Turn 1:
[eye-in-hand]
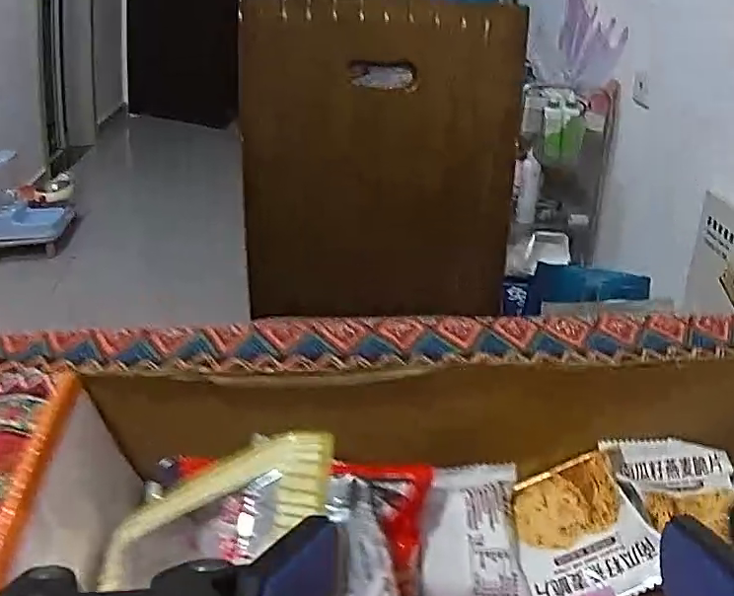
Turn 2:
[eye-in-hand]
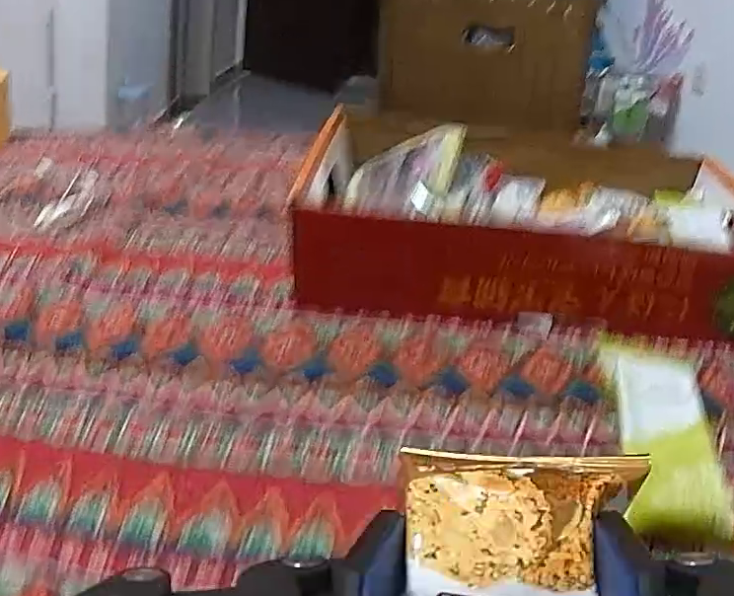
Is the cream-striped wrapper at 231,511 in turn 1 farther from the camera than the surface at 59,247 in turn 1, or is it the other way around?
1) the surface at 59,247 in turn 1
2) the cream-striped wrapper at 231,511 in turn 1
1)
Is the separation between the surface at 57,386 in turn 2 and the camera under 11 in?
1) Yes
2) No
2)
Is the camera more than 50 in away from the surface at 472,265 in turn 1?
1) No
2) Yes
1)
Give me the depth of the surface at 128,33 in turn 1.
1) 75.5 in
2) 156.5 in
2)
